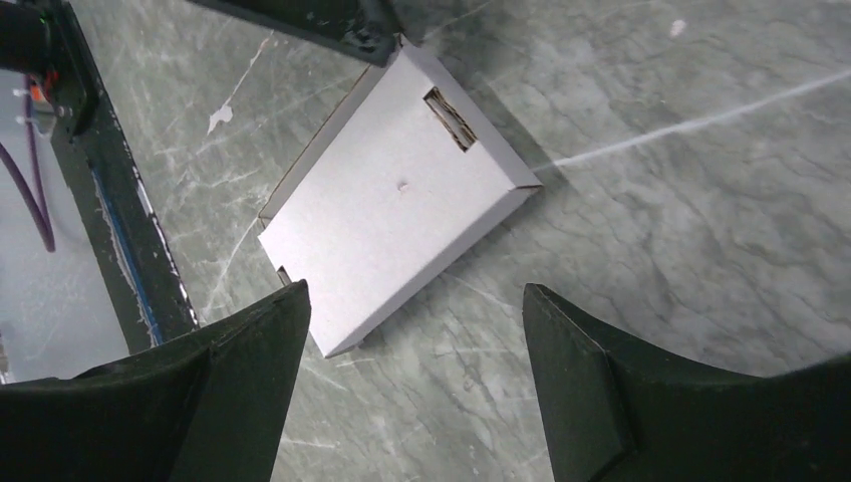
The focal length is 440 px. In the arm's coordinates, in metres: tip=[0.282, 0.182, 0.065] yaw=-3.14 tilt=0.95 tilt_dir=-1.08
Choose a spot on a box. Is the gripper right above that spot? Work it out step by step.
Box: pixel (408, 178)
Going straight down, the gripper lands at: (489, 274)
Error right in the picture ≈ -0.024 m
Error up in the picture ≈ 0.041 m
Picture right, in the arm's axes = (cos(yaw), sin(yaw)) = (cos(-3.14), sin(-3.14)) = (-1.000, -0.002)
Picture up, in the arm's axes = (-sin(yaw), cos(yaw)) = (0.002, -1.000)
Move = error right × picture right + error up × picture up = -0.024 × (-1.000, -0.002) + 0.041 × (0.002, -1.000) = (0.024, -0.041) m
Goal = tip + move = (0.282, 0.182) + (0.024, -0.041) = (0.306, 0.141) m
Distance to move = √(0.024² + (-0.041)²) = 0.048 m
Lined up (within 0.02 m)? 0.048 ≥ 0.02, so no
